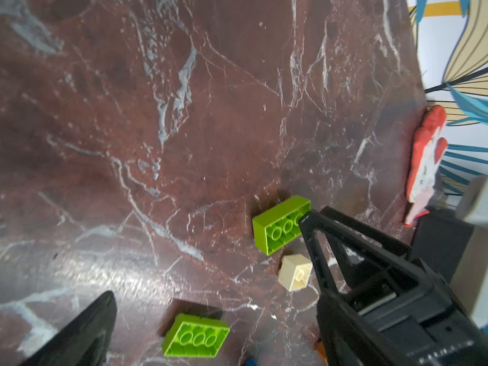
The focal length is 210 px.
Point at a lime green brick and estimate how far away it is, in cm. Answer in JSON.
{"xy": [275, 224], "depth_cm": 20.5}
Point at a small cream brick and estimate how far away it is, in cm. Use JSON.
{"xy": [293, 273], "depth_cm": 23.5}
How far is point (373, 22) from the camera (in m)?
0.232
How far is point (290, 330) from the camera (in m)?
0.310
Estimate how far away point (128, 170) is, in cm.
14.1
